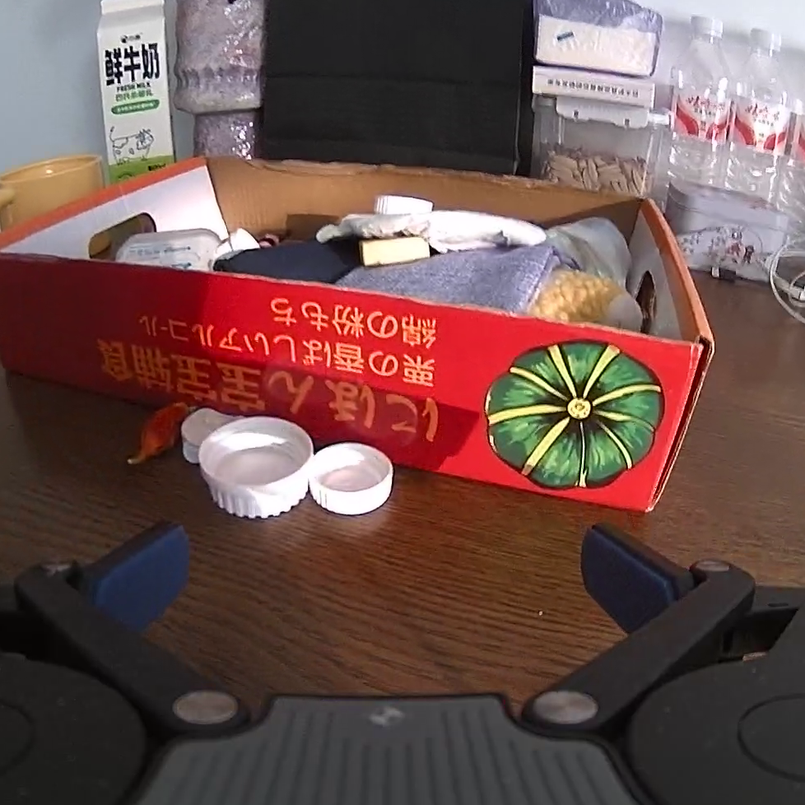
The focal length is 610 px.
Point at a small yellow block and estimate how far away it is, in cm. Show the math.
Location: (392, 251)
Endpoints: (360, 253), (430, 248)
Apparent size = sqrt((430 - 360)^2 + (253 - 248)^2) = 70 px
Physical size: about 3.2 cm
Distance = focal length * physical size / apparent size = 610 * 3.2 / 70 = 27.9 cm
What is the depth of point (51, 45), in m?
0.725
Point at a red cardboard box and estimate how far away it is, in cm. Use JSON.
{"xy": [355, 366], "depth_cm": 21.2}
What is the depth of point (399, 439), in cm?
22.3
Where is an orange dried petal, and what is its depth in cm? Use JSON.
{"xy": [159, 430], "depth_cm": 23.5}
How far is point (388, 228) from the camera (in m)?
0.277
